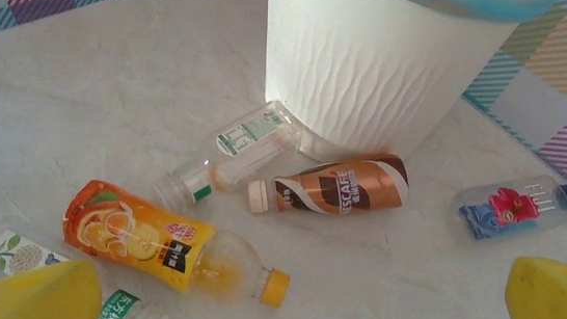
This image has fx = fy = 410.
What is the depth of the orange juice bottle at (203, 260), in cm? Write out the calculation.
Physical size ≈ 20.0 cm
Edge pixels: (69, 207), (285, 293)
Apparent size = √((285 - 69)² + (293 - 207)²) = 232 px
Depth = focal length × physical size / apparent size = 410 × 20.0 / 232 = 35.3 cm
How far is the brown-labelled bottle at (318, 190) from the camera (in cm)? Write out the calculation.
Physical size ≈ 16.1 cm
Edge pixels: (249, 200), (406, 178)
Apparent size = √((406 - 249)² + (200 - 178)²) = 159 px
Depth = focal length × physical size / apparent size = 410 × 16.1 / 159 = 41.5 cm
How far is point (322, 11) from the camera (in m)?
0.308
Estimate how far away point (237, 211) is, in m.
0.432
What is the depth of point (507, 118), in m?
0.584
